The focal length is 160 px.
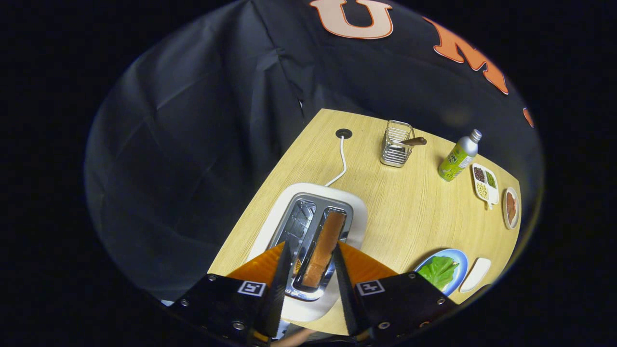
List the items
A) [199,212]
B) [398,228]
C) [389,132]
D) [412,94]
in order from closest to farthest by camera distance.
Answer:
[398,228] → [389,132] → [412,94] → [199,212]

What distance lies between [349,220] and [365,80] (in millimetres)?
664

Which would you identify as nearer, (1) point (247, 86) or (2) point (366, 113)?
(1) point (247, 86)

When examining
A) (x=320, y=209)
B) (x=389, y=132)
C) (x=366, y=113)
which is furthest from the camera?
(x=366, y=113)

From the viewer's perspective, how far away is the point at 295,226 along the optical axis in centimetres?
19.4

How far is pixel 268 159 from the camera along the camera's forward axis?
0.903m

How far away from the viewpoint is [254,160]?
862 millimetres

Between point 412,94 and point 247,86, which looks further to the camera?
point 247,86

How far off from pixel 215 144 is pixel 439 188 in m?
0.833

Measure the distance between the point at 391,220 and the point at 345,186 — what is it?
0.495 ft

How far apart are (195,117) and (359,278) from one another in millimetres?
691

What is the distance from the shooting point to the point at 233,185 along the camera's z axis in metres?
0.733

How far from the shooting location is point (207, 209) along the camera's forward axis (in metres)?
0.590

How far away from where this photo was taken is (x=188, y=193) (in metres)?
0.494

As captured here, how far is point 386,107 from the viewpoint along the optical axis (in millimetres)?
585

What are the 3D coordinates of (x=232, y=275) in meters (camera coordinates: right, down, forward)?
(-0.051, 0.070, 0.073)

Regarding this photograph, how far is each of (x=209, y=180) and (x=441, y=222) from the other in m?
0.843

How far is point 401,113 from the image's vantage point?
56.0 centimetres

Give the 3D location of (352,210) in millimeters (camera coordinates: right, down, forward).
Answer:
(49, 44, 190)

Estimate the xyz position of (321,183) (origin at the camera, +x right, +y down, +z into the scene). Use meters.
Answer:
(0.022, 0.011, 0.410)

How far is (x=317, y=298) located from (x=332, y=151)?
0.429 metres

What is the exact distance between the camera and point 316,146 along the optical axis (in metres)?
0.496

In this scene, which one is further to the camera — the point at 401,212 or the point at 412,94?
the point at 412,94
